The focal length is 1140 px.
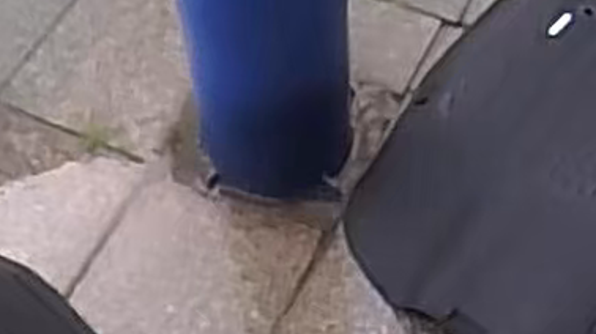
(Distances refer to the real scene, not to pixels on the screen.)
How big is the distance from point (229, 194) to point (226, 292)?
15.9 centimetres

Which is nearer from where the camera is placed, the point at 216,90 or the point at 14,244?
the point at 216,90

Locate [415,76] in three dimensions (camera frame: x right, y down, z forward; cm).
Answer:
(19.0, -14.7, 183.9)

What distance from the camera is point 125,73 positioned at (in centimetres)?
186.8

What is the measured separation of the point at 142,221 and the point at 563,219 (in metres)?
0.619

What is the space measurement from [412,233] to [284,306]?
0.697 ft

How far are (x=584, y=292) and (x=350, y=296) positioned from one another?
0.328 meters

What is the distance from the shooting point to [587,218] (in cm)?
157.9

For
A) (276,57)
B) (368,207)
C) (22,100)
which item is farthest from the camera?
(22,100)

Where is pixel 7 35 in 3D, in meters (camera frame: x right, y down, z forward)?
(-0.481, -0.218, 1.938)

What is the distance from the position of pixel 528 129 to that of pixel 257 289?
465 millimetres

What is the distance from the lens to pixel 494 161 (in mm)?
1648

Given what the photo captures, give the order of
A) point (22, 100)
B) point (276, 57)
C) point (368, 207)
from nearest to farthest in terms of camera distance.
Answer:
point (276, 57) → point (368, 207) → point (22, 100)

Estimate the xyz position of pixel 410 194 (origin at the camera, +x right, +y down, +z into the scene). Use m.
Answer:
(0.166, 0.041, 1.671)

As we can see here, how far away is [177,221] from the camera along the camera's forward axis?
5.619 ft

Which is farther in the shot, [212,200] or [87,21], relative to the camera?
[87,21]

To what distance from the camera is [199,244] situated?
1.694 metres

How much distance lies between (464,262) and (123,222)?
20.07 inches

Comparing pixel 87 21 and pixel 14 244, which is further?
pixel 87 21

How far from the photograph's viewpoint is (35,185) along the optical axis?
1773 mm

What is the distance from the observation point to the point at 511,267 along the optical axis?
5.179ft

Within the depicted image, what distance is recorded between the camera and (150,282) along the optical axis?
1657 mm

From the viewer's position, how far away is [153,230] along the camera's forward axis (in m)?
1.707
